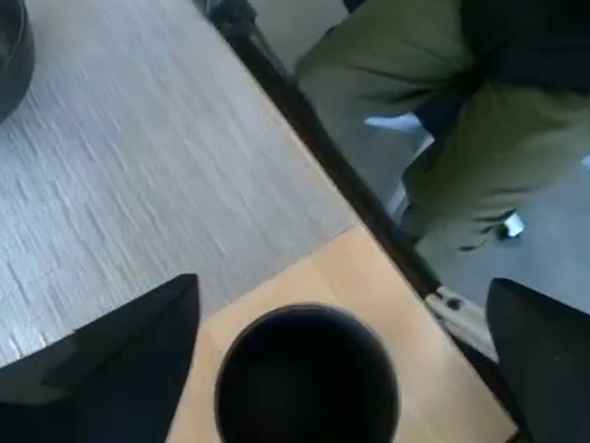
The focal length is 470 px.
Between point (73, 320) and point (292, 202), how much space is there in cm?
17.6

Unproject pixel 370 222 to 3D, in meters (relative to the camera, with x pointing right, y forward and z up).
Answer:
(0.060, 0.372, -0.001)

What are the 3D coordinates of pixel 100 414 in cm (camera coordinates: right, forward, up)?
(-2.7, 6.6, -2.7)

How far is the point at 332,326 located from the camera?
22.0 cm

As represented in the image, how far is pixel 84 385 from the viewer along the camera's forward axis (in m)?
0.06

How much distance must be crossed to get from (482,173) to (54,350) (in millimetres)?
714

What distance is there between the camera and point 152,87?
1.291 ft

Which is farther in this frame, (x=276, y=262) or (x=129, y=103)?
(x=129, y=103)

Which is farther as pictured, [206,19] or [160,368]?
[206,19]

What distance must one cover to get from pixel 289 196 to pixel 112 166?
0.453 ft

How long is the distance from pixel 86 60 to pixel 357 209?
258 mm

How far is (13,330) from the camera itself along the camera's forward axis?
1.036ft

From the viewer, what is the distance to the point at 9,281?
326 mm

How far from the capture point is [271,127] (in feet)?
1.29

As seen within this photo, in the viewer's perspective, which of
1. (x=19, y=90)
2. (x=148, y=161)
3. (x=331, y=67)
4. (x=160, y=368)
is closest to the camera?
(x=160, y=368)

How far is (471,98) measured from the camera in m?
0.74

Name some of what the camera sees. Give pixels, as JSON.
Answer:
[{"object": "cup", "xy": [308, 391]}]

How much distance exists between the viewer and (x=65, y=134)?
37.0 cm
